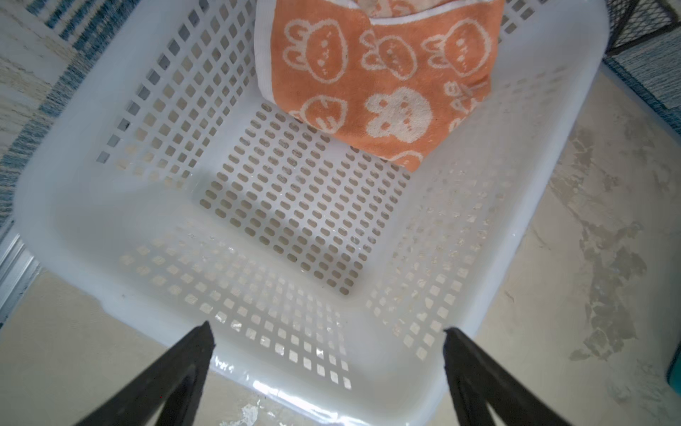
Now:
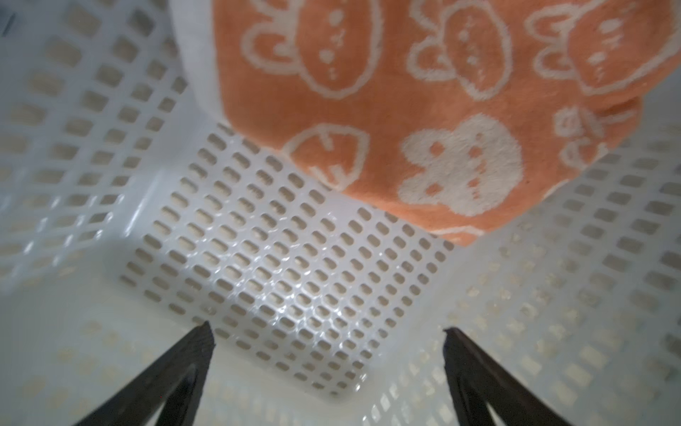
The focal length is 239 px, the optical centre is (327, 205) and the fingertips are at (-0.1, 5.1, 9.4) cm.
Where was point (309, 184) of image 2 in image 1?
[315, 138]
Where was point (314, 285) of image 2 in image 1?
[322, 205]
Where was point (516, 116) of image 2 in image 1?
[424, 87]
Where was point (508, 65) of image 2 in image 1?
[415, 64]
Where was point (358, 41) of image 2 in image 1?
[336, 56]
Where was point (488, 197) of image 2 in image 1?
[417, 129]
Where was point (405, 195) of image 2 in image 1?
[370, 131]
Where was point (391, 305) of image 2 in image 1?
[375, 218]
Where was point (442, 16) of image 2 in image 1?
[376, 43]
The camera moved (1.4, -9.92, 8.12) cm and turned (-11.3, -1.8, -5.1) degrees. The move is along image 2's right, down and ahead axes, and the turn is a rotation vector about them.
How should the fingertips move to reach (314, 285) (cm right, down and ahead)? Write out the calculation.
Same point in image 1: (322, 205)
Lens distortion: small
Corrected for the turn = (322, 205) rotated by (11.3, 1.8, 5.1) degrees = (332, 157)
Disparity in y = 157 - 285 = -128 px
Pixels from centre = 157 - 205 = -48 px
Depth = (focal length * move down - pixels from centre * move ahead) / disparity = (239 * (-9.92) - (-48) * 8.12) / (-128) = (-2370.88 - (-389.76)) / (-128) = -1981.12 / (-128) = 15.5 cm
Right of the camera: about -0.9 cm
Down from the camera: about 4.9 cm
Offset = (right, down, depth) - fingertips = (-0.9, 4.9, 15.5) - (-0.1, 5.1, 9.4) = (-0.8, -0.2, 6.1) cm
If I closed now, would that point be between the fingertips? no
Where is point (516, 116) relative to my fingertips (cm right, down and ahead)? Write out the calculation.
Same point in image 1: (424, 87)
Lens distortion: small, but non-square pixels can throw off triangulation
Estimated depth: about 12.2 cm
Right of the camera: about 9.7 cm
Down from the camera: about -4.3 cm
Offset = (right, down, depth) - fingertips = (9.7, -4.3, 12.2) - (-0.1, 5.1, 9.4) = (9.8, -9.4, 2.8) cm
If I closed now, would that point be between the fingertips? no
